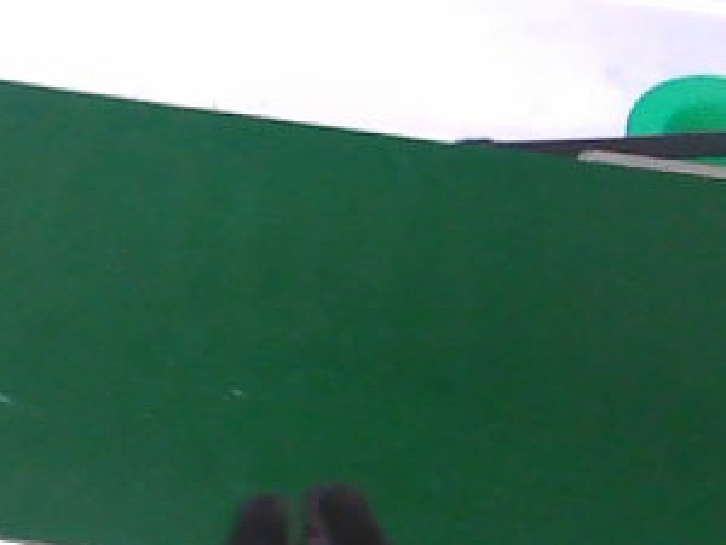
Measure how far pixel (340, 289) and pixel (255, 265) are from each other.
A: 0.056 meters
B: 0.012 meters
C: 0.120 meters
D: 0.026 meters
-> D: 0.026 meters
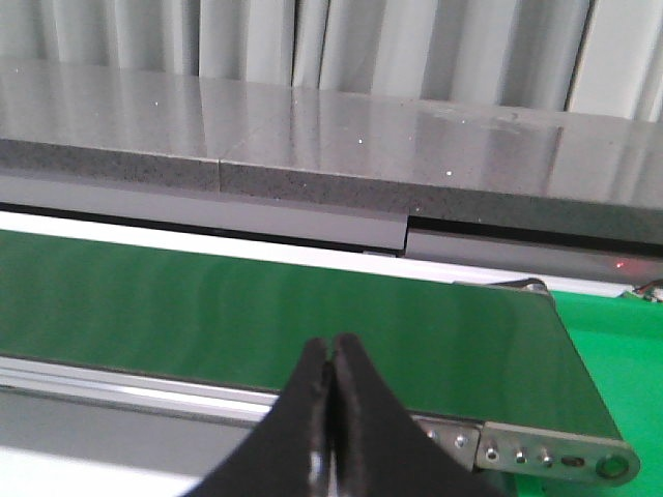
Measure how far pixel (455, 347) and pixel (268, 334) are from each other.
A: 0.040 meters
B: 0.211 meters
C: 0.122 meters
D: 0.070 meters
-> C: 0.122 meters
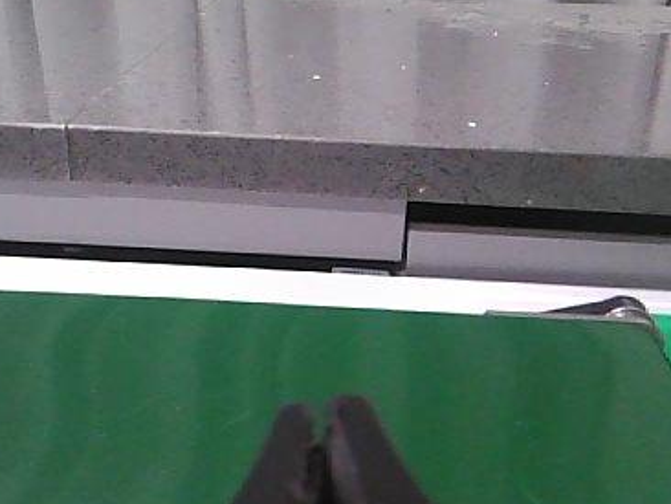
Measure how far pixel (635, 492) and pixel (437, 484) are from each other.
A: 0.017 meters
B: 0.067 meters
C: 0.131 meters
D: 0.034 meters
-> B: 0.067 meters
